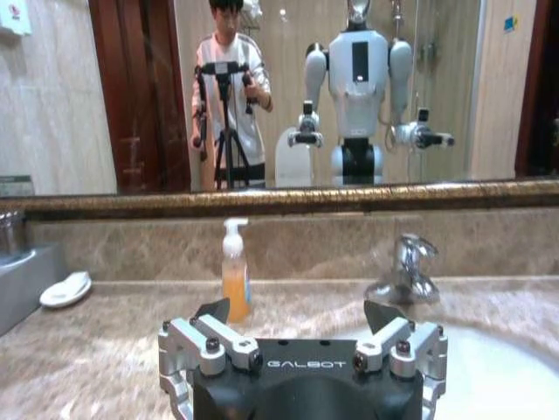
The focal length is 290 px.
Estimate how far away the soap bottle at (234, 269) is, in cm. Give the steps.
Real size ≈ 5.2 cm
Edge pixels: (221, 270), (247, 269)
Size in the image = √((247 - 221)² + (270 - 269)²) = 26 px
Depth = focal length · real size / size in the image = 290 · 5.2 / 26 = 58.0 cm
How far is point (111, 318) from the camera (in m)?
0.623
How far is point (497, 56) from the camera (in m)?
1.844
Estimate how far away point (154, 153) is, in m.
2.075
